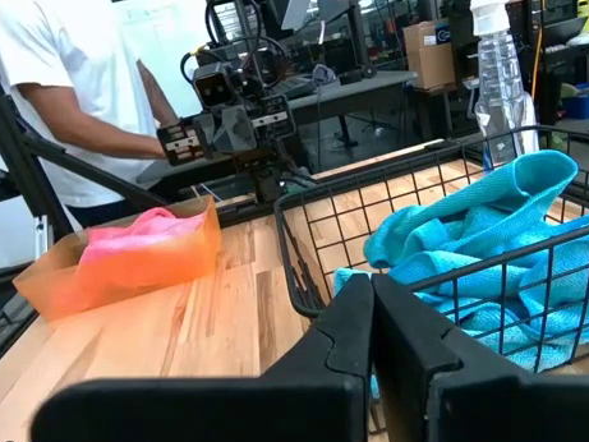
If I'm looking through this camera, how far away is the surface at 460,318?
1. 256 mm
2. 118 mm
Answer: 1
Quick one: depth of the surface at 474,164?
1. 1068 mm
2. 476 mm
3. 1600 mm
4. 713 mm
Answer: 4
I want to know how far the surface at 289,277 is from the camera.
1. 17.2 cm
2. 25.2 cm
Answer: 2
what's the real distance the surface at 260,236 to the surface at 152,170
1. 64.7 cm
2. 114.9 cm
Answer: 1
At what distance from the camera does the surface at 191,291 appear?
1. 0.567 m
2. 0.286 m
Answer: 1
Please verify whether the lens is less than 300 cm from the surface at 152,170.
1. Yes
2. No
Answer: 1
